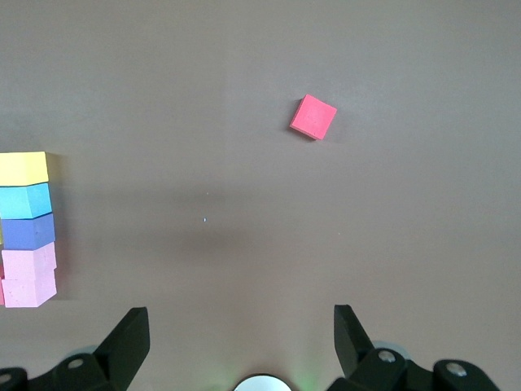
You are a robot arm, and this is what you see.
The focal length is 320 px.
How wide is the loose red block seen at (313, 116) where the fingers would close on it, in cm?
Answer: 6.3 cm
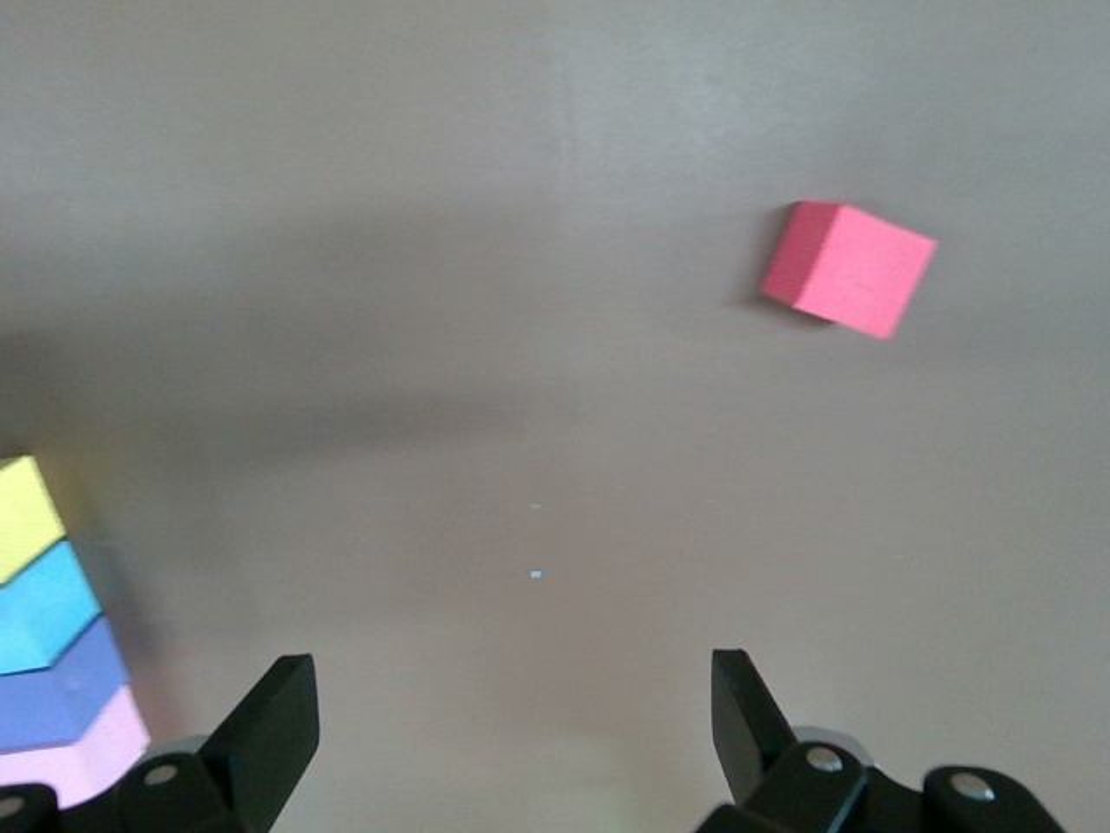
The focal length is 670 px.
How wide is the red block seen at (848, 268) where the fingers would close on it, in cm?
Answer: 6.0 cm
